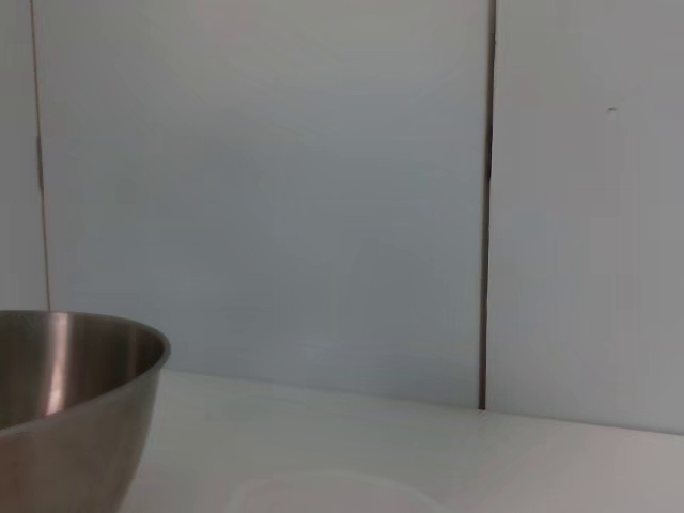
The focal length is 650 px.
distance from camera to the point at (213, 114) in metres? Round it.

0.51 m

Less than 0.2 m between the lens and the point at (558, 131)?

No

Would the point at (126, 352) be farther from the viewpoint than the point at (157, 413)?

No

